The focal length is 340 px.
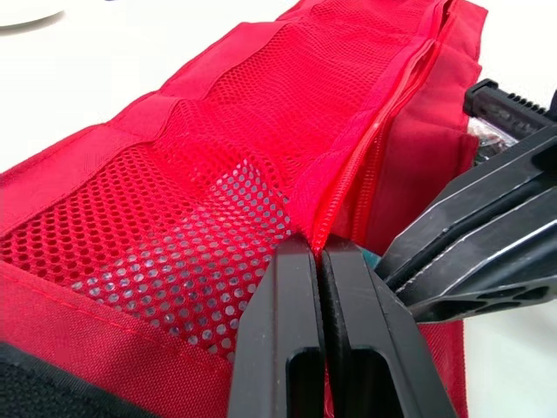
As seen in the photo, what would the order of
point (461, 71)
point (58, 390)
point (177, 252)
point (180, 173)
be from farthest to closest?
point (461, 71) > point (180, 173) > point (177, 252) > point (58, 390)

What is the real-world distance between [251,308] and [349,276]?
0.02 m

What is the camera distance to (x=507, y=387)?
10.0 cm

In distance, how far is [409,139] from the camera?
0.484ft

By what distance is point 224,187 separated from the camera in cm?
13.1

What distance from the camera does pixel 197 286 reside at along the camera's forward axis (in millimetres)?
98

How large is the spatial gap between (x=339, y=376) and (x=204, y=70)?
0.18m

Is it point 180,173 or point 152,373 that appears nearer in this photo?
point 152,373

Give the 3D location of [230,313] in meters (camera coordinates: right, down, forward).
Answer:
(-0.014, 0.029, 0.095)

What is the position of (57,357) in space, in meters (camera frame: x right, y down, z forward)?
(-0.053, 0.035, 0.081)

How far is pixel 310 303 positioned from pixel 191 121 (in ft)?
0.38

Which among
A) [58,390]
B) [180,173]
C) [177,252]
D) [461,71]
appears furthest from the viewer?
[461,71]

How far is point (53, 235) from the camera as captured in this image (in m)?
0.11

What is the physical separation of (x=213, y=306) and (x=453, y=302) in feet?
0.20

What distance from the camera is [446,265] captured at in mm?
82

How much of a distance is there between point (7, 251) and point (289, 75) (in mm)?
142

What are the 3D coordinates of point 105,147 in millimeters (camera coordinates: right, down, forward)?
(-73, -26, 142)

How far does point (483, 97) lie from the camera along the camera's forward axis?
0.14 metres

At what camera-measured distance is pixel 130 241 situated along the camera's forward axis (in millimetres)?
108

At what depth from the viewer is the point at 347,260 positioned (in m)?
0.07

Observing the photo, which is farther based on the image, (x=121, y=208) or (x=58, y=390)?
(x=121, y=208)
